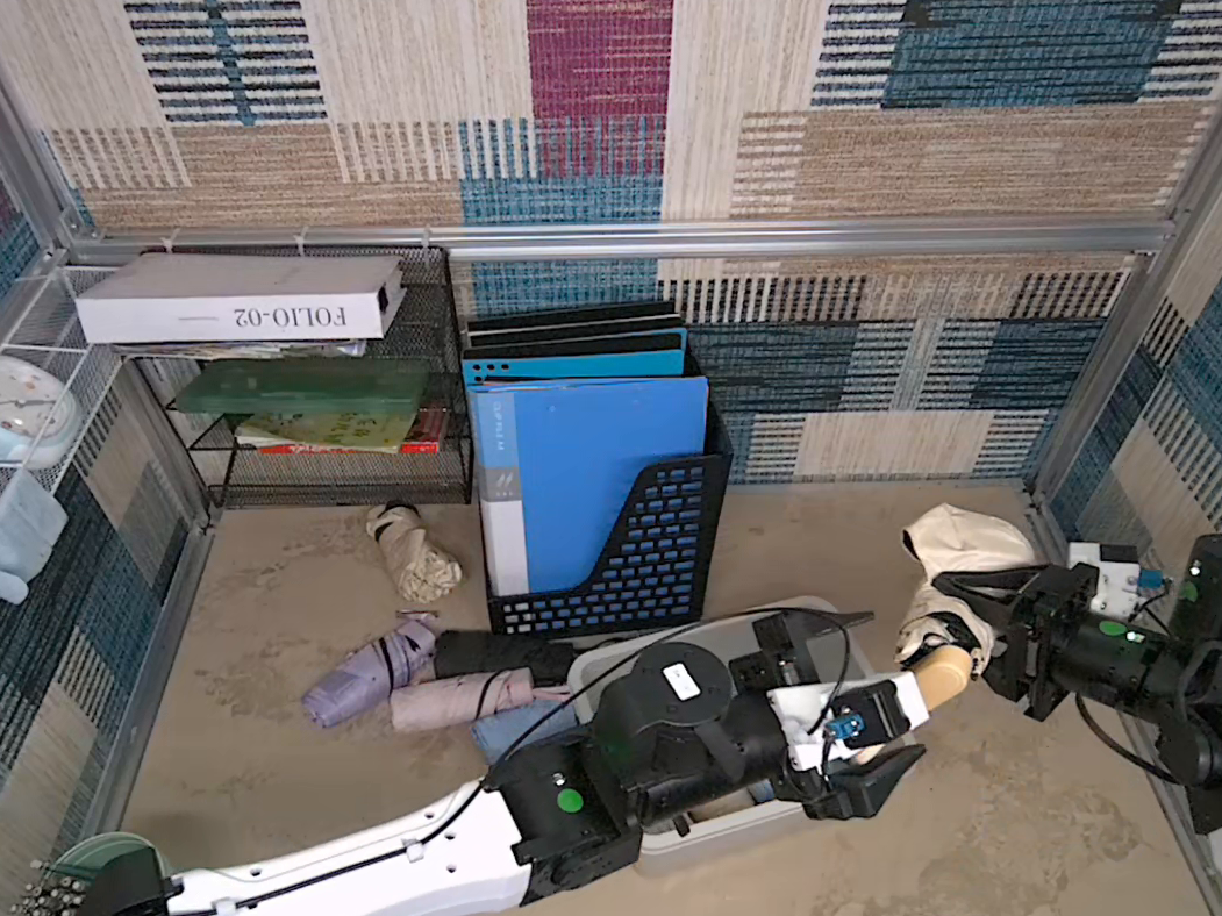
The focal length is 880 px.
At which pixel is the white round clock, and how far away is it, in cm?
(19, 413), 76.6 cm
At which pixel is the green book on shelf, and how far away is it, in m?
(241, 387), 0.994 m
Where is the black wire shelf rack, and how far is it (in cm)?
(385, 420), 104.0 cm
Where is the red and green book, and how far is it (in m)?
(422, 433), 1.035 m
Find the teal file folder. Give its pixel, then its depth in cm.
(659, 352), 95.6 cm
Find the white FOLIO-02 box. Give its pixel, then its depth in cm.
(363, 294), 80.6 cm
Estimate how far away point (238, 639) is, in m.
1.089
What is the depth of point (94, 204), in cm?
92.6
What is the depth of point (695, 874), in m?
0.893
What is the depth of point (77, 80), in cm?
83.3
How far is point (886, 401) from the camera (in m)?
1.172
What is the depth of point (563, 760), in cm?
53.6
